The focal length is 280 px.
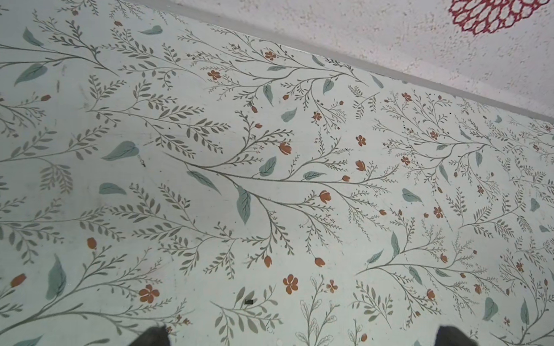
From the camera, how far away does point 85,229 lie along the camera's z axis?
0.858 feet

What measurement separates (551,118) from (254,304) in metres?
0.78

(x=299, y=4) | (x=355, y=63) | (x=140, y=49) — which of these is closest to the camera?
(x=140, y=49)

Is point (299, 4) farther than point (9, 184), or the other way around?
point (299, 4)

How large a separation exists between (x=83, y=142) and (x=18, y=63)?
107 mm

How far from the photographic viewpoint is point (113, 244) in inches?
10.30

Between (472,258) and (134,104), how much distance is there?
1.494 feet

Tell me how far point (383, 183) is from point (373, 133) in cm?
7.7

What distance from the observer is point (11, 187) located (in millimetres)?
262

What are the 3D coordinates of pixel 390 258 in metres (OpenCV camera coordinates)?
(0.136, 0.096, 0.325)

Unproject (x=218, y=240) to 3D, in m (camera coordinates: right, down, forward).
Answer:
(-0.057, 0.063, 0.285)

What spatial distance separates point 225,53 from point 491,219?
1.466 feet

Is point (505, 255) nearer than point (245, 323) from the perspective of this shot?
No

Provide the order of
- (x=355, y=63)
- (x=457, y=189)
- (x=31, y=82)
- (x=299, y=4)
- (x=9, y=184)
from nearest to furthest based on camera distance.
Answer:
(x=9, y=184)
(x=31, y=82)
(x=457, y=189)
(x=299, y=4)
(x=355, y=63)

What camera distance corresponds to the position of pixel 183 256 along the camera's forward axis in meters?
0.27

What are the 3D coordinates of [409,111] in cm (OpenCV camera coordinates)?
(22.0, -9.6, 45.2)

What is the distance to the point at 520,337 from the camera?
32.2 cm

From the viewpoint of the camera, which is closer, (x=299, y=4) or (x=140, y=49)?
(x=140, y=49)

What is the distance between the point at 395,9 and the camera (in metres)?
0.44

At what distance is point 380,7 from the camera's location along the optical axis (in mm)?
437

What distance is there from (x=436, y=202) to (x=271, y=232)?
246 mm

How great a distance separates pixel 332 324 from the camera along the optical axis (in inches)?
10.87

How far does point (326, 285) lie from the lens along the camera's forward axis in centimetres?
29.2
